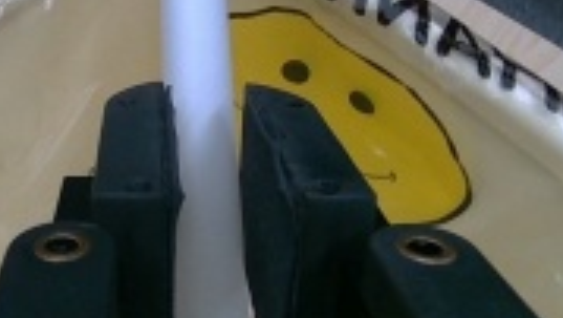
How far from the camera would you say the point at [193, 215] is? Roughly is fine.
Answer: 10 centimeters
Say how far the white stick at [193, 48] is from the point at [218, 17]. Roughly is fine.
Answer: 1 centimeter
